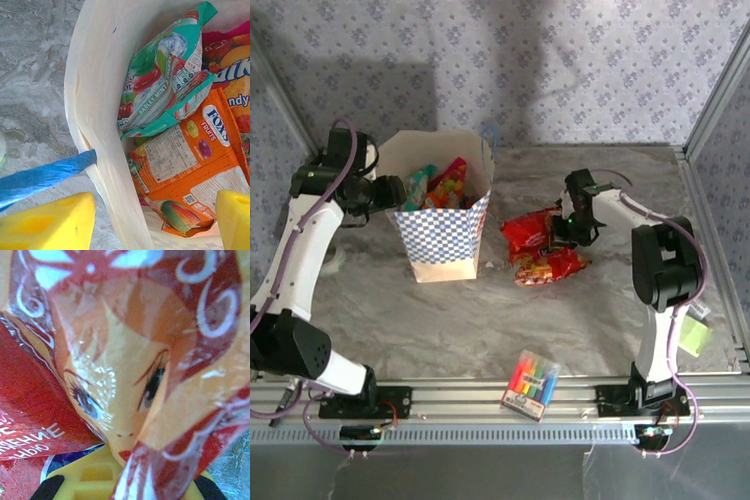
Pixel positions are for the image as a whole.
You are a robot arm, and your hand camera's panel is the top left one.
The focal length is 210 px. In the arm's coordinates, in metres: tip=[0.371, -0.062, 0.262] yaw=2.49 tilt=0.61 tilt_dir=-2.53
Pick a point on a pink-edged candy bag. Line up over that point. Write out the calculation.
Pink-edged candy bag: pixel (243, 68)
Spot straight below the gripper: (126, 170)
Offset right in the image ≈ 0.109 m
Offset up in the image ≈ 0.107 m
Image right, in the arm's axes = (cos(yaw), sin(yaw)) = (cos(2.49), sin(2.49)) = (-0.795, 0.606)
Image up, in the arm's axes = (-sin(yaw), cos(yaw)) = (-0.606, -0.795)
Move = offset right × image right + offset up × image up = 0.109 × (-0.795, 0.606) + 0.107 × (-0.606, -0.795) = (-0.151, -0.019) m
New position = tip + move = (0.371, -0.062) + (-0.151, -0.019) = (0.220, -0.081) m
Distance to move = √((-0.151)² + (-0.019)²) = 0.152 m
Already lined up (within 0.02 m)? 0.152 ≥ 0.02, so no
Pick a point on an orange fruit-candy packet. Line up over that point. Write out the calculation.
Orange fruit-candy packet: pixel (190, 157)
Spot straight below the gripper: (126, 170)
Offset right in the image ≈ 0.060 m
Offset up in the image ≈ 0.018 m
Image right, in the arm's axes = (cos(yaw), sin(yaw)) = (cos(2.49), sin(2.49)) = (-0.795, 0.606)
Image up, in the arm's axes = (-sin(yaw), cos(yaw)) = (-0.606, -0.795)
Move = offset right × image right + offset up × image up = 0.060 × (-0.795, 0.606) + 0.018 × (-0.606, -0.795) = (-0.059, 0.022) m
New position = tip + move = (0.371, -0.062) + (-0.059, 0.022) = (0.312, -0.040) m
Distance to move = √((-0.059)² + 0.022²) = 0.063 m
Already lined up (within 0.02 m)? 0.063 ≥ 0.02, so no
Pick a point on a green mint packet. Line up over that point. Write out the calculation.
Green mint packet: pixel (162, 73)
Spot straight below the gripper: (126, 170)
Offset right in the image ≈ 0.028 m
Offset up in the image ≈ 0.102 m
Image right, in the arm's axes = (cos(yaw), sin(yaw)) = (cos(2.49), sin(2.49)) = (-0.795, 0.606)
Image up, in the arm's axes = (-sin(yaw), cos(yaw)) = (-0.606, -0.795)
Move = offset right × image right + offset up × image up = 0.028 × (-0.795, 0.606) + 0.102 × (-0.606, -0.795) = (-0.084, -0.064) m
New position = tip + move = (0.371, -0.062) + (-0.084, -0.064) = (0.287, -0.126) m
Distance to move = √((-0.084)² + (-0.064)²) = 0.106 m
Already lined up (within 0.02 m)? 0.106 ≥ 0.02, so no
